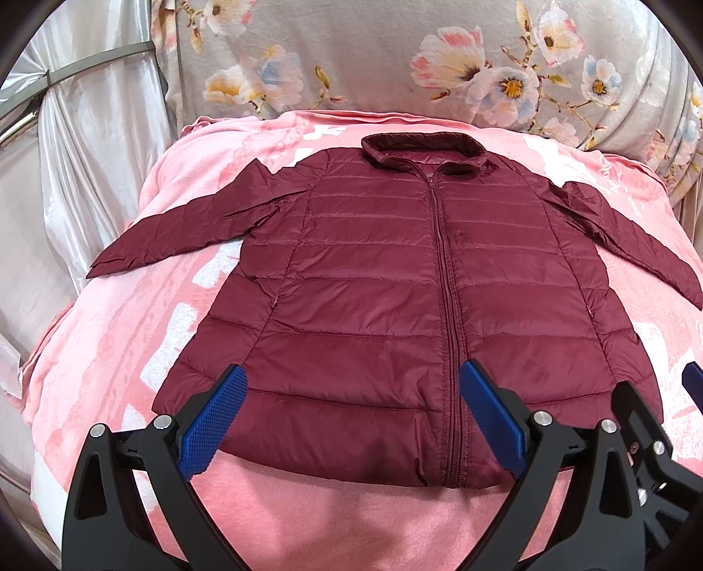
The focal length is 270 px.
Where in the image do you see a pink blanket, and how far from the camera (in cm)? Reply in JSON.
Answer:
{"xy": [132, 334], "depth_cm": 27.0}

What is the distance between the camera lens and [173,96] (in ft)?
1.542

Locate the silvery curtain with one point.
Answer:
(88, 145)

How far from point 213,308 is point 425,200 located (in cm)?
31.9

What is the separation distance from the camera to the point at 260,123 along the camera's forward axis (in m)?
0.601

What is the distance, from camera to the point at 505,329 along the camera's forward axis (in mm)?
207

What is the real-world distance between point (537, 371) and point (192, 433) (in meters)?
0.227

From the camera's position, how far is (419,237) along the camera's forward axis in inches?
12.39

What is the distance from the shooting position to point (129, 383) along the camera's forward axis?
8.66 inches

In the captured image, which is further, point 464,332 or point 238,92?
point 238,92

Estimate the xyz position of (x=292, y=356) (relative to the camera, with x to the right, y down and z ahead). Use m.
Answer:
(-0.049, 0.060, 0.218)

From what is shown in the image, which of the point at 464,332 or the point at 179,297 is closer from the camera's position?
the point at 464,332

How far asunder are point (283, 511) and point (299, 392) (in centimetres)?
10.1

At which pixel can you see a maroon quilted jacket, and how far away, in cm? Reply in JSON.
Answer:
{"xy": [378, 281], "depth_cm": 26.9}

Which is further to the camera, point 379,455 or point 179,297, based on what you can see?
point 179,297

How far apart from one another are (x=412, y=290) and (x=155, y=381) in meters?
0.291

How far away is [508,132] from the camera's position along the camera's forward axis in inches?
21.82

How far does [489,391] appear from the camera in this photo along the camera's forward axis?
0.269 ft

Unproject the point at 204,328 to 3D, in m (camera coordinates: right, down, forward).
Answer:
(-0.153, 0.045, 0.249)

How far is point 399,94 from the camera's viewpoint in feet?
1.772
